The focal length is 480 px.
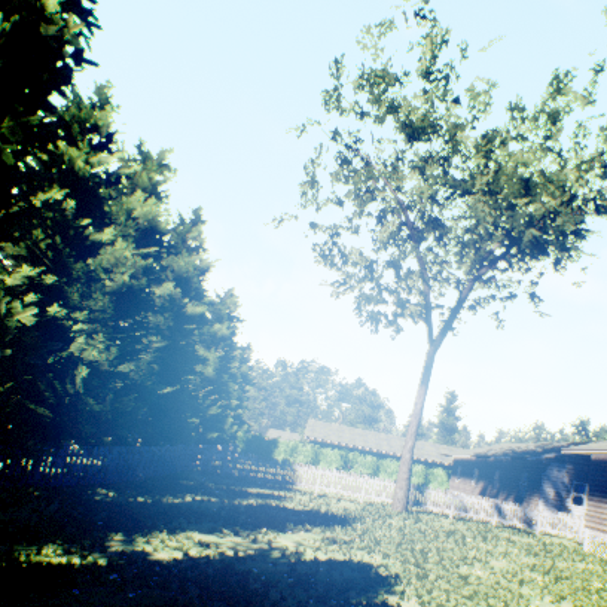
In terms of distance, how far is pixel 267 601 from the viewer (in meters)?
6.25

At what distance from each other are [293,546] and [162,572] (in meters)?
4.08

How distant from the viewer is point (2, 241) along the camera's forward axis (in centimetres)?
1011

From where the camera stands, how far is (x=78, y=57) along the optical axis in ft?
33.5

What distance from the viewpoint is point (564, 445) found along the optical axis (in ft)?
103

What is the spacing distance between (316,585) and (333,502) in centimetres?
1551

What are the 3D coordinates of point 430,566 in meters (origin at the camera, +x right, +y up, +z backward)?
(2.97, -6.17, -10.15)

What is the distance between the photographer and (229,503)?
15081 millimetres

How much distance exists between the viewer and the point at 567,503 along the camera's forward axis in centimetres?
2693

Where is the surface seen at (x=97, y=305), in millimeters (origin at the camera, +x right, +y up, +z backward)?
(-6980, -257, -17813)

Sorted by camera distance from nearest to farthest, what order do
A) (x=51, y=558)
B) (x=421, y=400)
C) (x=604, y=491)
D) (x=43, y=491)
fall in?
1. (x=51, y=558)
2. (x=43, y=491)
3. (x=604, y=491)
4. (x=421, y=400)

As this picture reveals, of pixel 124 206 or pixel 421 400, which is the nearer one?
pixel 124 206

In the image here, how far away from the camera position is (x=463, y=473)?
140ft

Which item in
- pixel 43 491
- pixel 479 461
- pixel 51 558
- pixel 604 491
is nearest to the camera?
pixel 51 558

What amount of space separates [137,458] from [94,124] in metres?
10.4

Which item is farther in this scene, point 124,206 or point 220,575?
point 124,206

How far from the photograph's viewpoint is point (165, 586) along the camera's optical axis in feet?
20.3

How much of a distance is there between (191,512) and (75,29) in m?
10.3

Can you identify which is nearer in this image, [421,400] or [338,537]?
[338,537]

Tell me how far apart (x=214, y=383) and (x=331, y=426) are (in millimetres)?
22857

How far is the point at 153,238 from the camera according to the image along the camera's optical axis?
64.7 ft

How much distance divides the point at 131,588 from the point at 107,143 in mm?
12717

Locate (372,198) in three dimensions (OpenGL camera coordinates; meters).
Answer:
(3.76, 5.27, -25.43)
